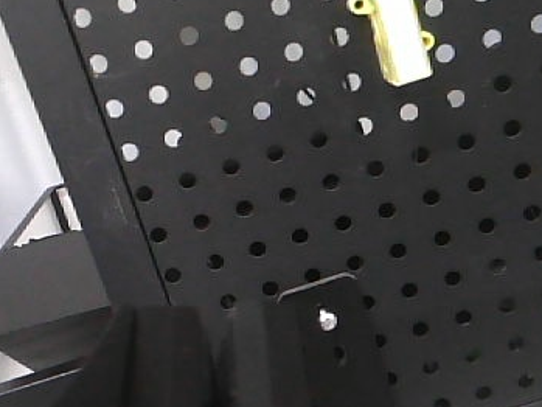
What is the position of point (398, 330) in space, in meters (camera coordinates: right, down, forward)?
(0.047, 0.046, 0.289)

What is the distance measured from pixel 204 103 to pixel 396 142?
0.223ft

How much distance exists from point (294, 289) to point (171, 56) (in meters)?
0.093

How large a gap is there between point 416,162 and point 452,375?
84 millimetres

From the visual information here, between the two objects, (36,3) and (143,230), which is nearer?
(36,3)

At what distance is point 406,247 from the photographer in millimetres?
280

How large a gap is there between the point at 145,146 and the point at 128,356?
0.551ft

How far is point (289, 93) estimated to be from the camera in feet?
0.841

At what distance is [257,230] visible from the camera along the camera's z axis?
0.890 feet

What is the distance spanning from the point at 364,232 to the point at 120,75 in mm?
102

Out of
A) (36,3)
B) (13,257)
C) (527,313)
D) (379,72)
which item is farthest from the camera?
(13,257)

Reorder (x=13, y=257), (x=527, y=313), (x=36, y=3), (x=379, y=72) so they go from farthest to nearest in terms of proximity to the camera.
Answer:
(x=13, y=257) → (x=527, y=313) → (x=379, y=72) → (x=36, y=3)

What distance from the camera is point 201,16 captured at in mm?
244

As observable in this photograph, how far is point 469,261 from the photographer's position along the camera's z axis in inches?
11.14

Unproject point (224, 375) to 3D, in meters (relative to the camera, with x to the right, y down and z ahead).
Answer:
(-0.006, 0.021, 0.096)

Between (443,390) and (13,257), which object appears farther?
(13,257)

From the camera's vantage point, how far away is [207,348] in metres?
0.100

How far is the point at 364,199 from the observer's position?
27.2 cm

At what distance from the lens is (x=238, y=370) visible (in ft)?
0.309

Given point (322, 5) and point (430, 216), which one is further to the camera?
point (430, 216)

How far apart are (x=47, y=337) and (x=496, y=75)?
20.8 cm

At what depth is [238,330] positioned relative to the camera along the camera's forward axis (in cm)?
10.3

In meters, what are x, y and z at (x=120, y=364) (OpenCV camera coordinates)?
(-0.018, 0.019, 0.093)
